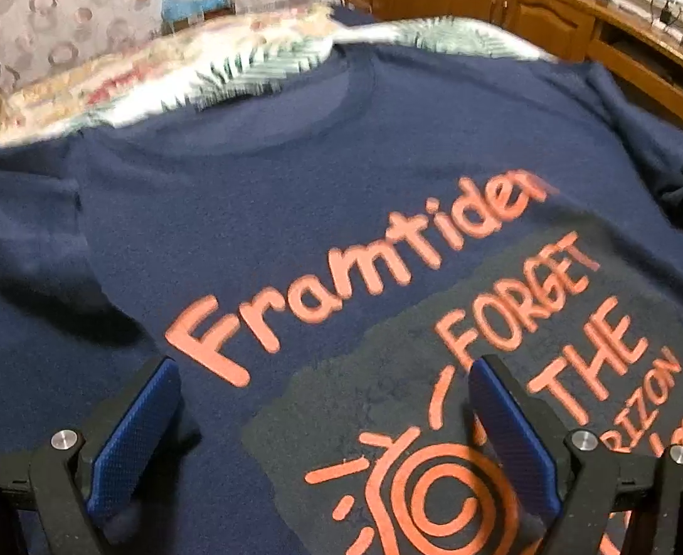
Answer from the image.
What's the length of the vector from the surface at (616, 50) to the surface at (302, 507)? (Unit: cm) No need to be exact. 142 cm
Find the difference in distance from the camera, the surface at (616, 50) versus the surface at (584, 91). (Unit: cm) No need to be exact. 58 cm
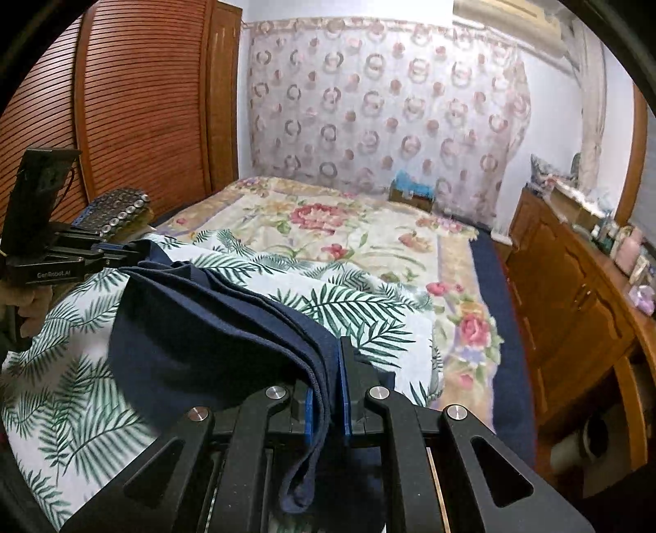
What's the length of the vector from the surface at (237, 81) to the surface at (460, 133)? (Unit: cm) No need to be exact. 193 cm
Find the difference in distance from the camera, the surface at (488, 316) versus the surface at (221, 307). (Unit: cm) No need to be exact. 58 cm
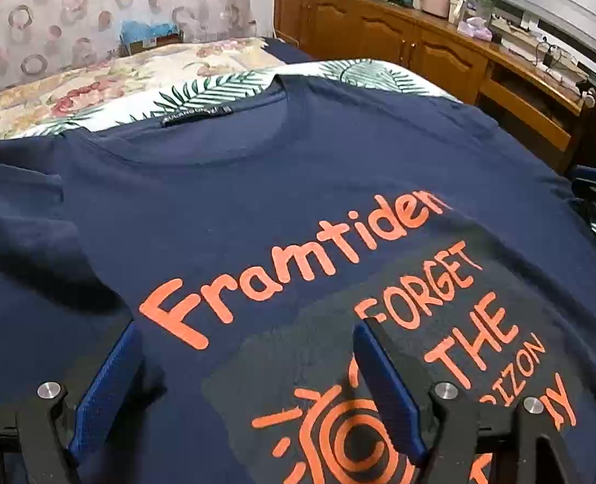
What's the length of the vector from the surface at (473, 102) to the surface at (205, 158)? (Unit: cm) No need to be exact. 135 cm
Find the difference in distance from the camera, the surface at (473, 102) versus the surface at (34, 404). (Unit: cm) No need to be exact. 112 cm
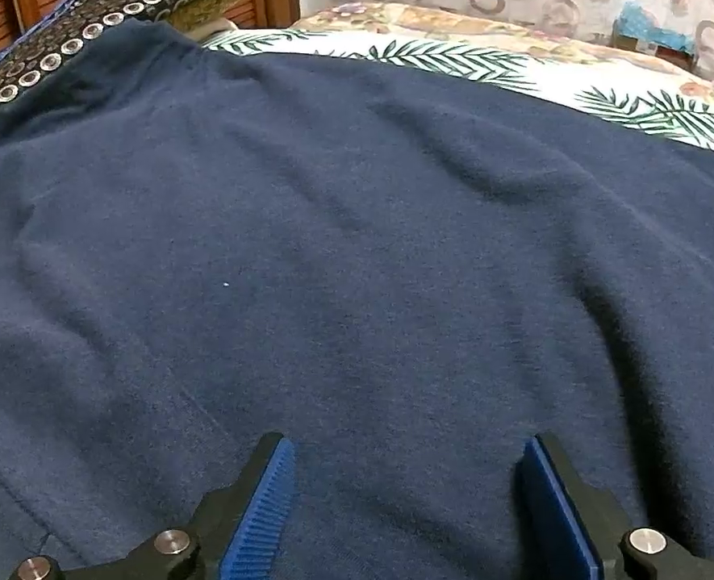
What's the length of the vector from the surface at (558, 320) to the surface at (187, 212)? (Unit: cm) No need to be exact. 14 cm
